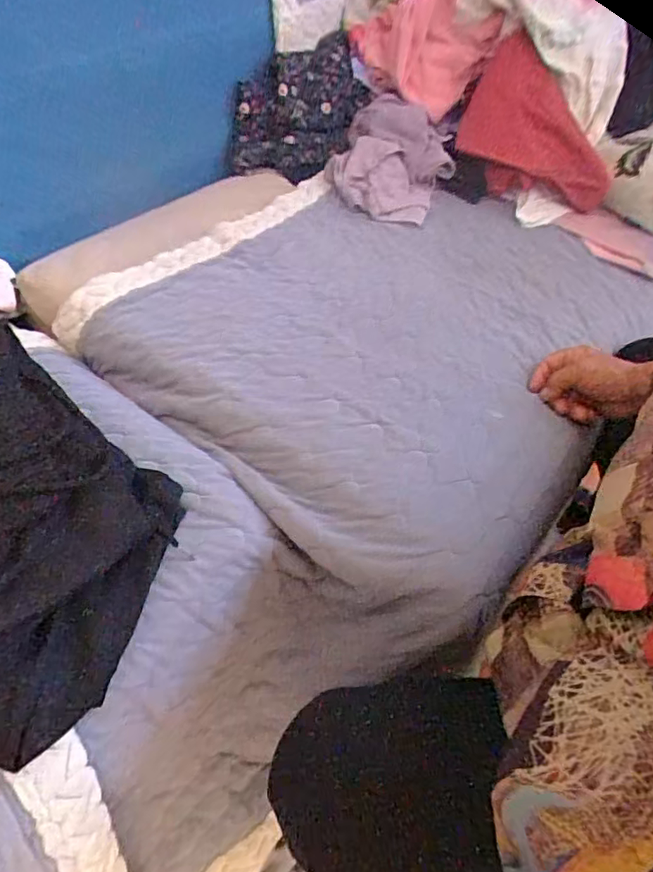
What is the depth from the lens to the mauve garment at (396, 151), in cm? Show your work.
Edge pixels: (423, 110), (362, 213)
Physical span across the view ≈ 18.7 cm
Span in the image = sqrt((423 - 362)^2 + (213 - 110)^2) = 120 px
Focal length ≈ 560 px
Depth = focal length * physical span / span in the image = 560 * 18.7 / 120 = 87.3 cm
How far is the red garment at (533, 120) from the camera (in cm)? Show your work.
Edge pixels: (496, 47), (598, 206)
Physical span across the view ≈ 29.6 cm
Span in the image = sqrt((598 - 496)^2 + (206 - 47)^2) = 189 px
Depth = focal length * physical span / span in the image = 560 * 29.6 / 189 = 87.7 cm
